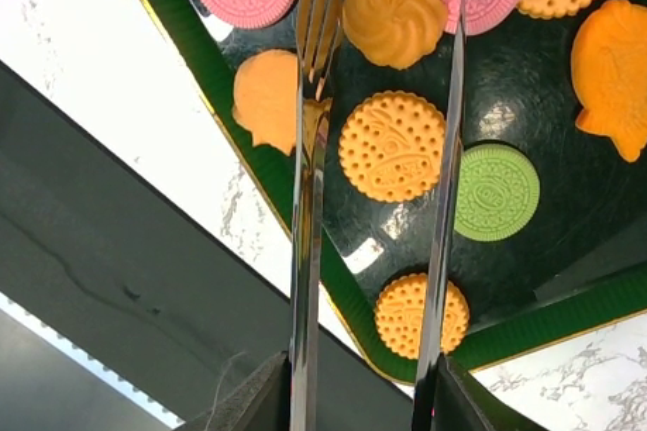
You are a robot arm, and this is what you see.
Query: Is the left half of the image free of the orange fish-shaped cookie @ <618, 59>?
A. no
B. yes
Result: B.
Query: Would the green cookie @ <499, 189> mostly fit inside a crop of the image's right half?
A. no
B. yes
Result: B.
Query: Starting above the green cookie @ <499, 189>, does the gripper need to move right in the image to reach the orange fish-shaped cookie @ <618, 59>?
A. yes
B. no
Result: A.
